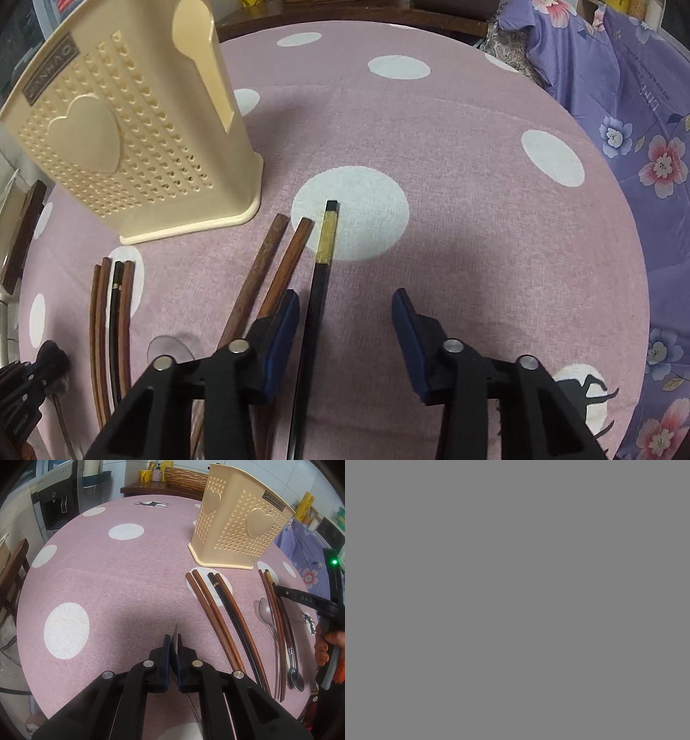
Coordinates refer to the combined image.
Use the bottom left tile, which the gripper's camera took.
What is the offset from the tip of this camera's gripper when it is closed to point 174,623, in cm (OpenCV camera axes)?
(0.2, -1.4, 1.1)

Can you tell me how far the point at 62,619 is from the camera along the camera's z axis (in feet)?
0.379

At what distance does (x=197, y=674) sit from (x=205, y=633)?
0.074m

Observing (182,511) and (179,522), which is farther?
(182,511)

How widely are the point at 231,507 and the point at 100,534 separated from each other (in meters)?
0.230

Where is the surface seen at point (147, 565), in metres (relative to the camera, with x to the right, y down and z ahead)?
(-0.036, -0.054, 0.178)

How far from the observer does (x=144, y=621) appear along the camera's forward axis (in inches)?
5.37

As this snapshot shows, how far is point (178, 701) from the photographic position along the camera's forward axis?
101 millimetres

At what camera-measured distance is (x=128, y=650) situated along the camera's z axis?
118mm

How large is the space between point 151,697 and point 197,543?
21.2 centimetres

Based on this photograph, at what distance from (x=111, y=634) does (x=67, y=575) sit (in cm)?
12.0

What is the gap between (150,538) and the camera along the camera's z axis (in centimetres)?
21.4

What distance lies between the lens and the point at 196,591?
16.5cm

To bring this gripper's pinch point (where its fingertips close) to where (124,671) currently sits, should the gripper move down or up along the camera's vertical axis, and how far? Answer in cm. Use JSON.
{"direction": "down", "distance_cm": 2.8}

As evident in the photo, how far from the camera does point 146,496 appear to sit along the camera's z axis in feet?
1.210

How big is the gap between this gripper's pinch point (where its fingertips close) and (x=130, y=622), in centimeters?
4.7

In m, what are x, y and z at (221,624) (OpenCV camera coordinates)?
(0.057, 0.023, 0.147)

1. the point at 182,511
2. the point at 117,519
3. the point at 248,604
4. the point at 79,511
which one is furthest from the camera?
the point at 79,511

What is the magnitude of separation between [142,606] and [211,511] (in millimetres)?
148

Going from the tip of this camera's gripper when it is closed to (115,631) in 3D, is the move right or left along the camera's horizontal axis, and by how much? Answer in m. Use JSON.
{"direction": "left", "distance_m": 0.058}

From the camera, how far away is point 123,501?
1.047 ft

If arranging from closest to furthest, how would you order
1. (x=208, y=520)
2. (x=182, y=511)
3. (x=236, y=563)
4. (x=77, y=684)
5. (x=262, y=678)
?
1. (x=77, y=684)
2. (x=262, y=678)
3. (x=208, y=520)
4. (x=236, y=563)
5. (x=182, y=511)

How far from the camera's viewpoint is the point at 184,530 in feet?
0.827

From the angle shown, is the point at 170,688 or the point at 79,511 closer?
the point at 170,688

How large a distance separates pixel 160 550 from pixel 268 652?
0.744ft

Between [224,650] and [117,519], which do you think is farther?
[117,519]

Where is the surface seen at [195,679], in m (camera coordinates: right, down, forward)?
(0.013, 0.044, 0.069)
